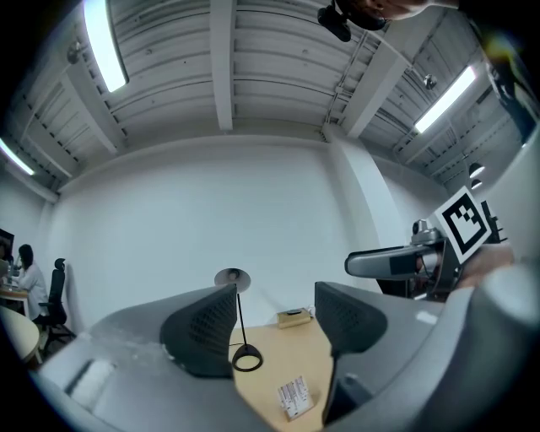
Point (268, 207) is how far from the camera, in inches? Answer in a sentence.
The distance between the lens and point (268, 207) is 44.2 in.
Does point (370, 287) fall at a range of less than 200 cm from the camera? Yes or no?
yes
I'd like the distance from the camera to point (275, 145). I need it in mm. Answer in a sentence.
The estimated depth of point (275, 145) from the camera is 1422 mm.
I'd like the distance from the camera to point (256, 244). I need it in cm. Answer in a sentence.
Measured from the camera, point (256, 244) is 99.8 cm away.
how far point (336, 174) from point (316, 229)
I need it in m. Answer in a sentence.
The direct distance between point (336, 174) and point (316, 229) works out to 0.800 m.
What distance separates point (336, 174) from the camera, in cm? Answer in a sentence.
Measured from the camera, point (336, 174) is 141.6 cm away.
